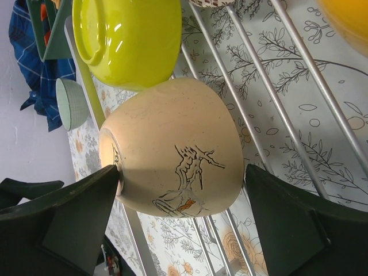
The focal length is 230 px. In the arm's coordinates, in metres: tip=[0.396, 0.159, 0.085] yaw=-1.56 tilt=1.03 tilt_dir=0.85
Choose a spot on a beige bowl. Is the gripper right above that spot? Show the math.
Beige bowl: pixel (179, 144)
Going straight down, the gripper lands at: (182, 169)
Gap right in the picture ≈ 0.011 m
Gap up in the picture ≈ 0.021 m
Picture right, in the arm's axes = (cos(yaw), sin(yaw)) = (cos(-1.56), sin(-1.56)) = (0.011, -1.000)
Picture up, in the arm's axes = (-sin(yaw), cos(yaw)) = (1.000, 0.011)
Move = gap right × picture right + gap up × picture up = 0.011 × (0.011, -1.000) + 0.021 × (1.000, 0.011) = (0.021, -0.011) m
Target = tip + move = (0.396, 0.159) + (0.021, -0.011) = (0.417, 0.148) m
Distance to move = √(0.021² + (-0.011)²) = 0.024 m
Lined up (within 0.02 m)? 0.024 ≥ 0.02, so no
